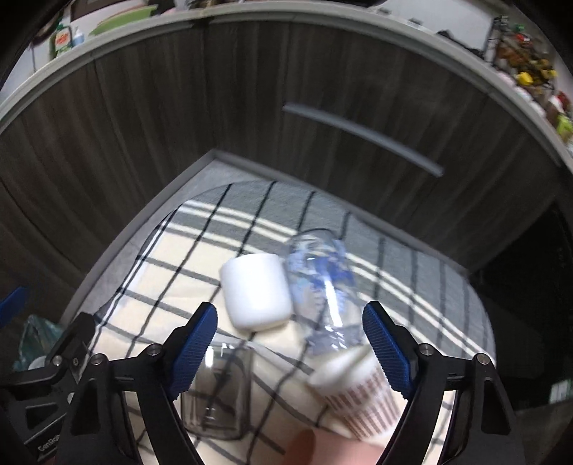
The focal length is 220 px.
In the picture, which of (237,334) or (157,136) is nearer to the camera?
(237,334)

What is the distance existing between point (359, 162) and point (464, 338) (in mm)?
644

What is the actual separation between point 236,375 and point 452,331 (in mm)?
296

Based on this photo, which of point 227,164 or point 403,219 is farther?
point 227,164

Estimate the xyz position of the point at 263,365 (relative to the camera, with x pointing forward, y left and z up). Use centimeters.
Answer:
(20.8, 2.9, -12.6)

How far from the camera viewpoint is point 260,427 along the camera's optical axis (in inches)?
6.72

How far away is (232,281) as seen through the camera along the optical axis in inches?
7.86

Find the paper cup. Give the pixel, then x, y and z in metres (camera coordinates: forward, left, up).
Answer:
[362,401], at (0.147, -0.061, -0.132)

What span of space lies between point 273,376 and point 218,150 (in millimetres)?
1071

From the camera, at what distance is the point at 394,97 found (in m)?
0.474

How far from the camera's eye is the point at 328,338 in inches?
7.13

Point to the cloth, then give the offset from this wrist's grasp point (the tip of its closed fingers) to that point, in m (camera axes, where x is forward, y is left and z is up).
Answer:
(172,265), offset (0.128, 0.154, 0.012)

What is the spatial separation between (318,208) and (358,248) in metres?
0.086

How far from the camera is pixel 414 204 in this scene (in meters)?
0.712

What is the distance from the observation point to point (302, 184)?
925 millimetres

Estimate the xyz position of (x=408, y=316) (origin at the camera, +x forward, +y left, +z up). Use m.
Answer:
(0.251, -0.155, -0.092)

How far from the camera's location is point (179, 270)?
0.834ft

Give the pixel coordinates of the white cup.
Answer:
[255,295]

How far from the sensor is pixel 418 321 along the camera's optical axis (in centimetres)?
24.8

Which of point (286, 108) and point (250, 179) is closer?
point (286, 108)

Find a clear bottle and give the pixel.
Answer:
[322, 286]
